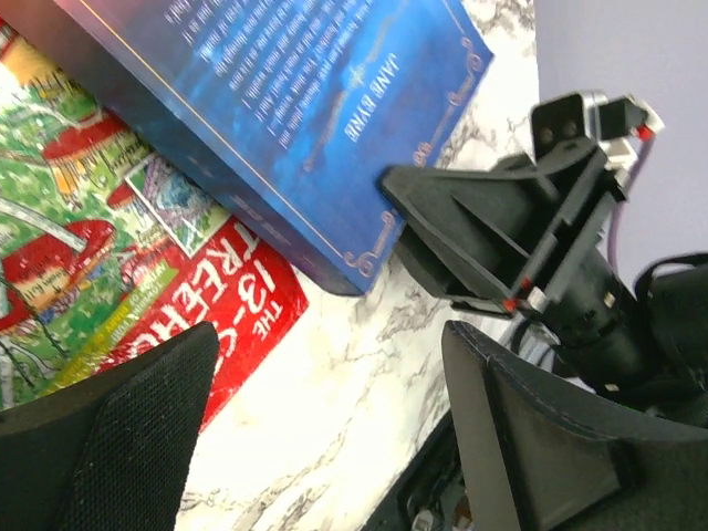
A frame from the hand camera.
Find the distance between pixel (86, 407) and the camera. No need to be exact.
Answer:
8 cm
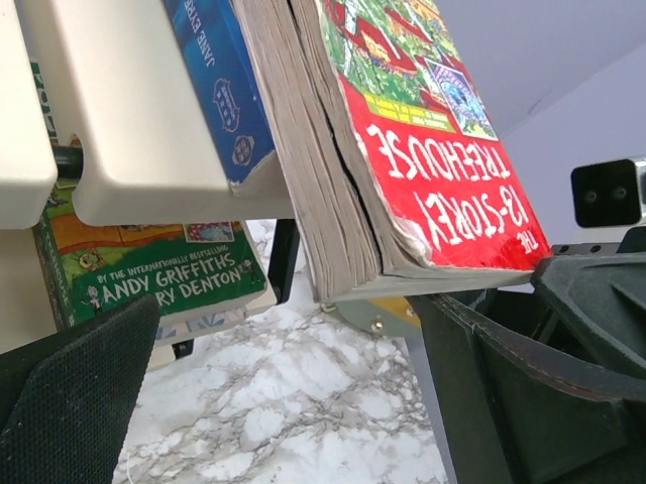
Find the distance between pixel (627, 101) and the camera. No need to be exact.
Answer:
72 cm
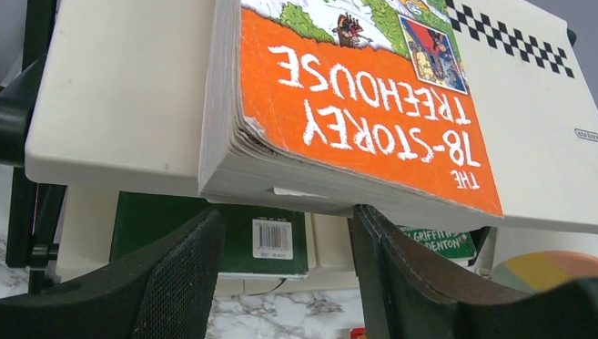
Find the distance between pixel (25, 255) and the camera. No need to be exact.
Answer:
30 cm
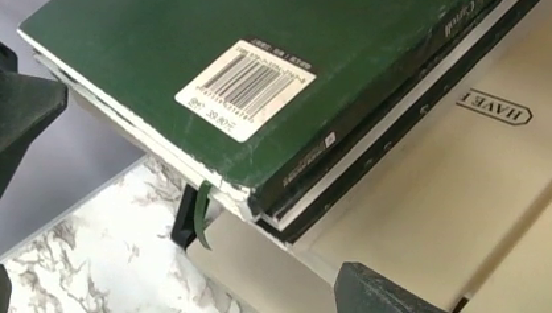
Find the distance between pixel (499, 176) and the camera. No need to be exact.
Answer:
21 cm
